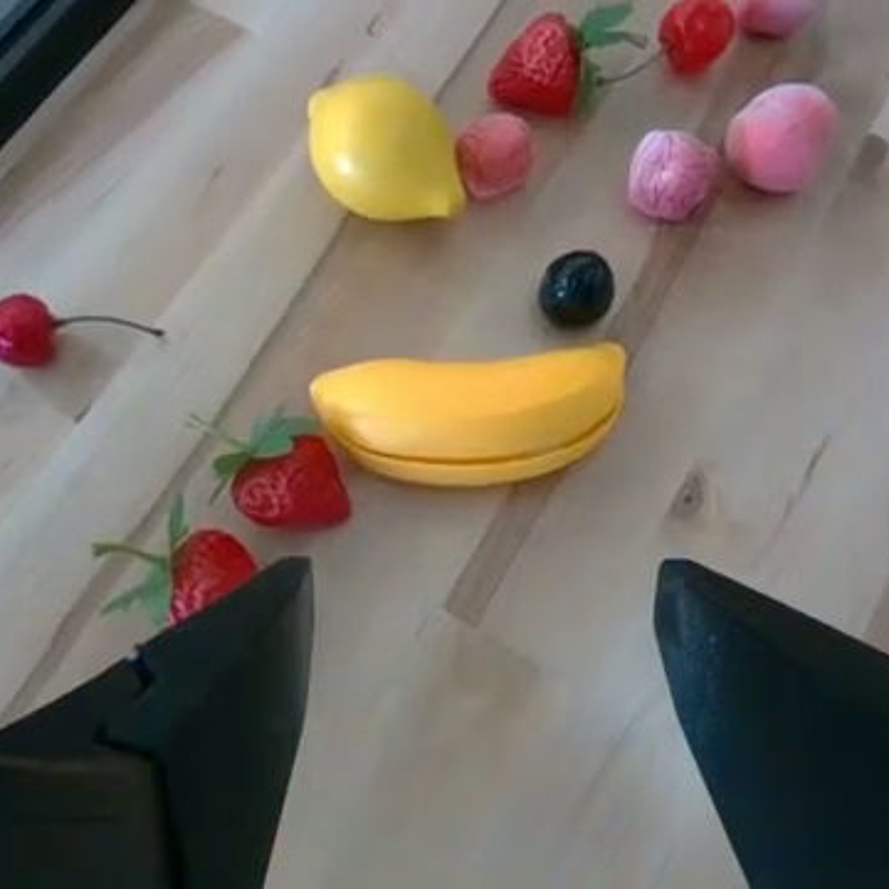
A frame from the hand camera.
Input: If a scanner read the photo column by column starting from the right, which would it reach first: the red cherry at x=20, y=324 or the lemon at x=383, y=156?
(A) the lemon (B) the red cherry
Output: A
Input: From the camera's view, which side of the gripper, left or right, is the same side the red cherry at x=20, y=324 is on?
(A) left (B) right
Output: A
Input: Poking the dark cherry at x=581, y=280 so it drifts toward the lemon: left or right side, as the camera sees it?
(A) right (B) left
Output: A
